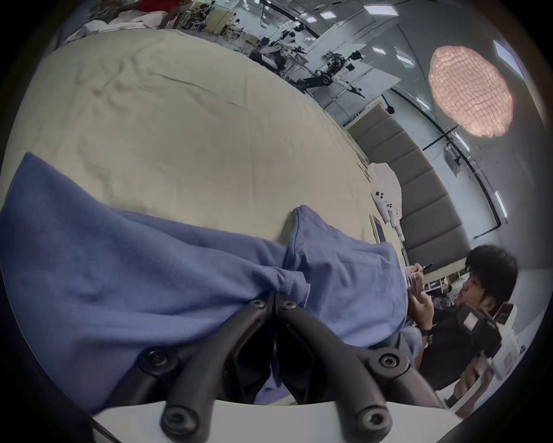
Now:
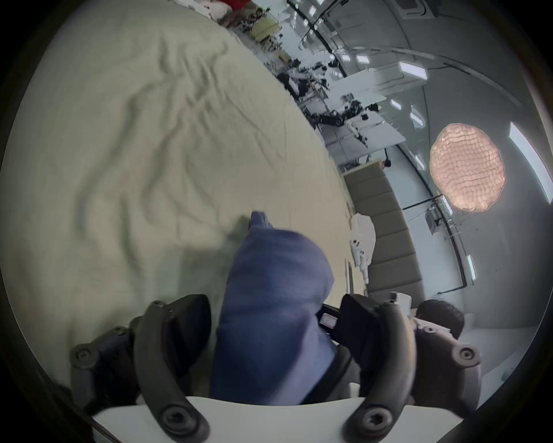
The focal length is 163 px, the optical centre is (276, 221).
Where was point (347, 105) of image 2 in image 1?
[329, 61]
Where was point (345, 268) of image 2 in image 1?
[372, 227]
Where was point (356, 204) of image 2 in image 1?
[369, 155]
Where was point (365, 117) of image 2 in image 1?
[351, 67]
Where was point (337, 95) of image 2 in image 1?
[316, 57]
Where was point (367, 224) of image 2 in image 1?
[387, 172]
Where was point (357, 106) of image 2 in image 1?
[338, 59]
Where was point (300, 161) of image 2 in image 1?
[273, 109]
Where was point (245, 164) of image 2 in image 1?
[164, 118]
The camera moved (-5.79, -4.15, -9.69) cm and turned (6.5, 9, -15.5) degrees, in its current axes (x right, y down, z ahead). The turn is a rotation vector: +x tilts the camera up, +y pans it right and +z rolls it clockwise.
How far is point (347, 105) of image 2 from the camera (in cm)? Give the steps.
In image 1: (329, 61)
Lens distortion: too large to triangulate
Depth ≈ 221.7 cm
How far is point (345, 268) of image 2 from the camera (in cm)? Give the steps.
In image 1: (372, 227)
Lens distortion: too large to triangulate
Depth ≈ 49.0 cm
